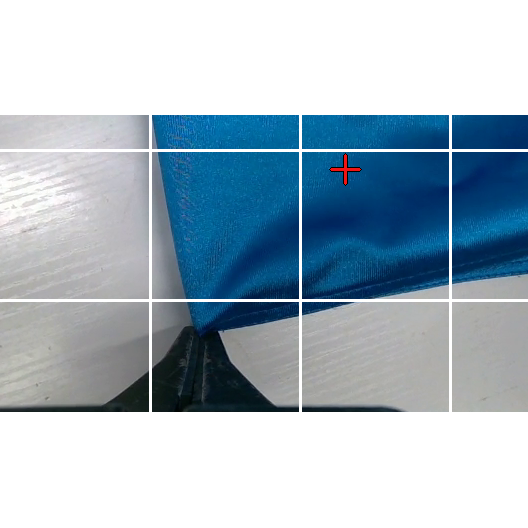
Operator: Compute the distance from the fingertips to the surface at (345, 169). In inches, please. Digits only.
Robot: 3.2
